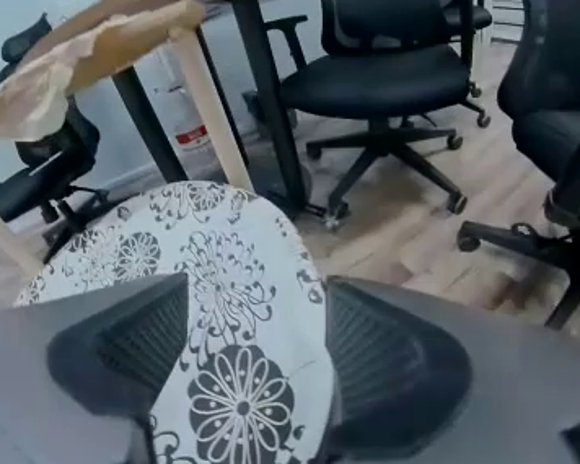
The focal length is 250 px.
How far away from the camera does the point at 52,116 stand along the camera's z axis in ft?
0.573

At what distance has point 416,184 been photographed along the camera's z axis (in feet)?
2.706

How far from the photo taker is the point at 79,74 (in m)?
0.169

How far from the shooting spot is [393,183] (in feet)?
2.800

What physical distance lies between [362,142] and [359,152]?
0.175 metres

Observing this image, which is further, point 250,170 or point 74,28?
point 250,170

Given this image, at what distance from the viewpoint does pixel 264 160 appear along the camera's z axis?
1158 millimetres

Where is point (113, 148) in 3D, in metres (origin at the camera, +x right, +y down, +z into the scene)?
(-1.048, -0.439, 1.169)

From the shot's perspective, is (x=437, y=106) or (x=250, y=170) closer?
(x=437, y=106)

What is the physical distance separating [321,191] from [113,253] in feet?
2.586

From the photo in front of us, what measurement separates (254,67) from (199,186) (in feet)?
1.608

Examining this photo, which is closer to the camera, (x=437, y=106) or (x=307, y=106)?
(x=437, y=106)

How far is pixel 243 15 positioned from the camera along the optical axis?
44.9 centimetres

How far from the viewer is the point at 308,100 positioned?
0.566m

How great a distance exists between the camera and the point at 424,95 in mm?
442

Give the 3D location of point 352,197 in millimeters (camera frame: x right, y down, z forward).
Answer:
(221, -114, 857)

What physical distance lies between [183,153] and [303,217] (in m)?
0.779

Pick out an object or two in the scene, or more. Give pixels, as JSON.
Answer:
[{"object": "cushion", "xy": [210, 319]}]
